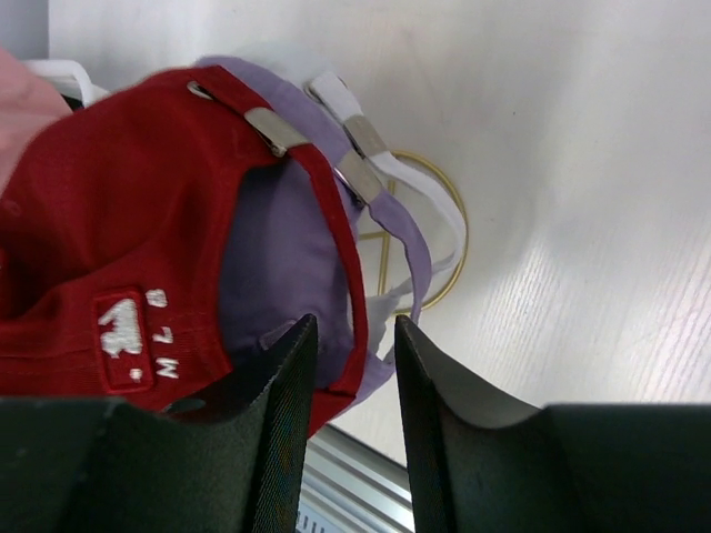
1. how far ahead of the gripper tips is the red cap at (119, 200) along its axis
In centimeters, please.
3
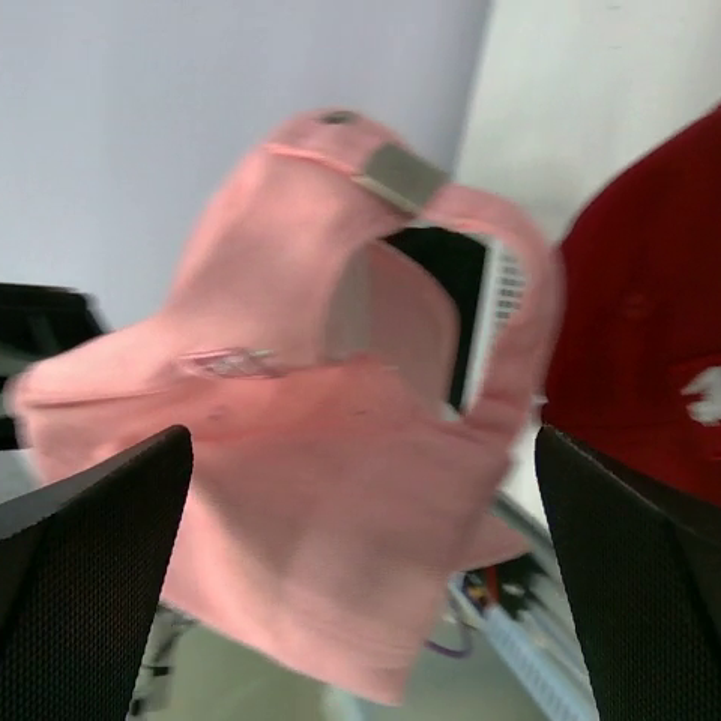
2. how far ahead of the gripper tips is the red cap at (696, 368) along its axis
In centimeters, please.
2
